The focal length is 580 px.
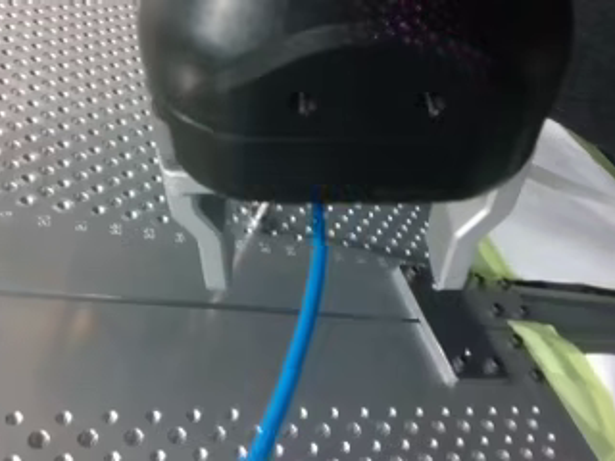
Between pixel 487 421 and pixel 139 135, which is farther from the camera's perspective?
pixel 139 135

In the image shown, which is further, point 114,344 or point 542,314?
point 542,314

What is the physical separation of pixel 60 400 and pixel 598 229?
624 mm

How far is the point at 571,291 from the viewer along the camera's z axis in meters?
0.55

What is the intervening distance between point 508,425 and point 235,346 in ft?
0.61

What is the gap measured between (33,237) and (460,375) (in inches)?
10.76

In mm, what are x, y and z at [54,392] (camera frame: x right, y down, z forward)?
(-114, 74, 260)

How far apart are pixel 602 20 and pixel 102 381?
0.88 meters

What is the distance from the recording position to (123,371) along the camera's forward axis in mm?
283

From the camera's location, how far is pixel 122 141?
1.361ft

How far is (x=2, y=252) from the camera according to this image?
0.30 m

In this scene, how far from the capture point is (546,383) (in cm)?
42.2

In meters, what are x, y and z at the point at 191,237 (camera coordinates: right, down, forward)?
(-0.075, 0.004, 0.373)

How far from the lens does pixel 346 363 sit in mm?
352

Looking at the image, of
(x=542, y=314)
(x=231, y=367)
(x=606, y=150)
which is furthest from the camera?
(x=606, y=150)

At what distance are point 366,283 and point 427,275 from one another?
58 mm

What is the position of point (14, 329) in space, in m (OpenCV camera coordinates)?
(-0.140, 0.047, 0.274)

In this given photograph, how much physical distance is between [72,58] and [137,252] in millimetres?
211

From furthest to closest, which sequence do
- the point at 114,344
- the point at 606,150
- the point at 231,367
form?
the point at 606,150, the point at 231,367, the point at 114,344

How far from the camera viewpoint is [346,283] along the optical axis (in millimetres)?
409

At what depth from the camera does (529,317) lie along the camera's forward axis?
19.01 inches

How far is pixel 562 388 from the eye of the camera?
422 mm

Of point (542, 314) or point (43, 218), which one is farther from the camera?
point (542, 314)
